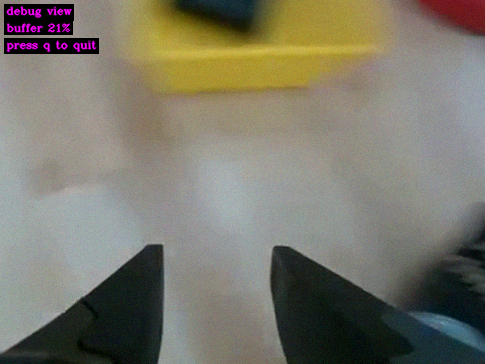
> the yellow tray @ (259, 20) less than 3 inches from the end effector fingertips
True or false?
False
